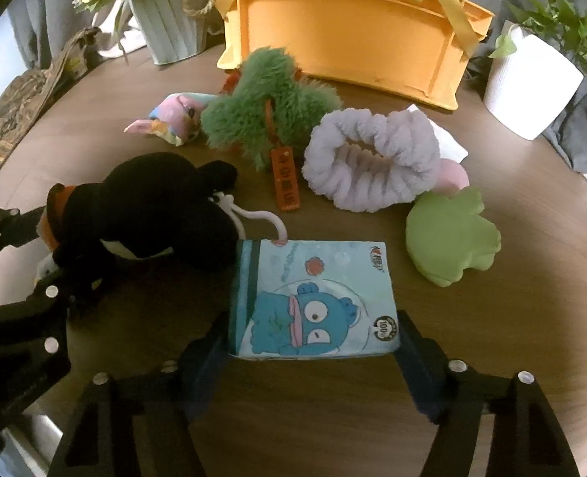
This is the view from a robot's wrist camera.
- Is the point at <390, 256> or the point at <427, 154> the nearer one?
a. the point at <427, 154> b. the point at <390, 256>
- a.
- Find the real distance, not the image one, between the point at <390, 256> and the point at <440, 356>.
a. 0.4 inches b. 0.8 inches c. 3.0 inches d. 1.5 inches
- c.
- Distance of the point at <204, 122> from the lens?
a. 15.7 inches b. 5.5 inches c. 26.6 inches d. 9.3 inches
- b.
- What's the camera's distance to the point at <351, 217>?
a. 6.0 inches b. 11.5 inches
- a.
- From the camera's viewpoint, is the point at <440, 356> closer in than the point at <246, 207>?
a. Yes b. No
- a.
- depth from camera for the point at <217, 121>
a. 10.9 inches b. 5.4 inches
- b.
